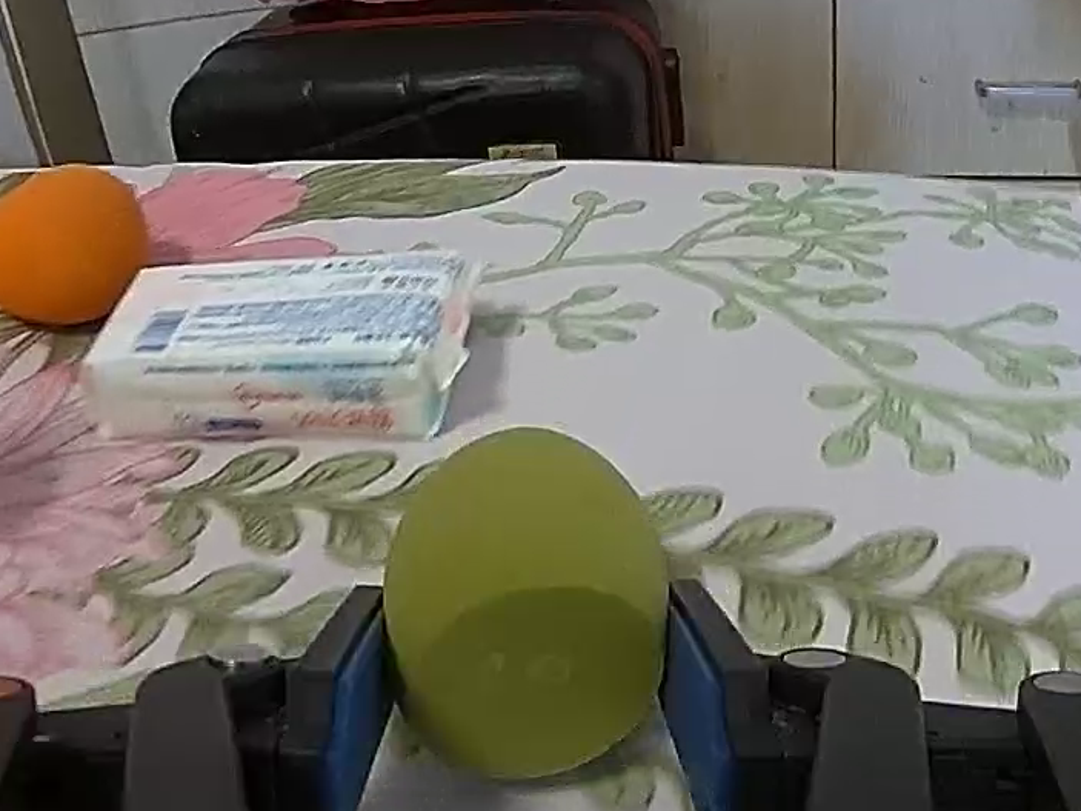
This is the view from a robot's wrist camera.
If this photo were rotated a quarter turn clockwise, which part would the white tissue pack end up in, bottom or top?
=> top
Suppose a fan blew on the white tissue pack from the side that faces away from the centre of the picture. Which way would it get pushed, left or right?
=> right
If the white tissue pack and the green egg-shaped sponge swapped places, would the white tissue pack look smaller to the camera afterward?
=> no
